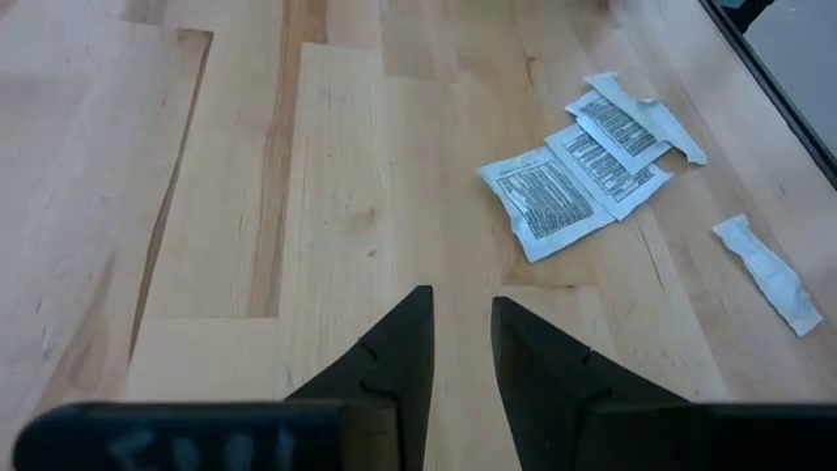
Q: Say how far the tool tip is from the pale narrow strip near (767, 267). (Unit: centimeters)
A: 18.8 cm.
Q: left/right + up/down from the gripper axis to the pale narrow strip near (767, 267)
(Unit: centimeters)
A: Right by 16.0 cm; down by 2.9 cm.
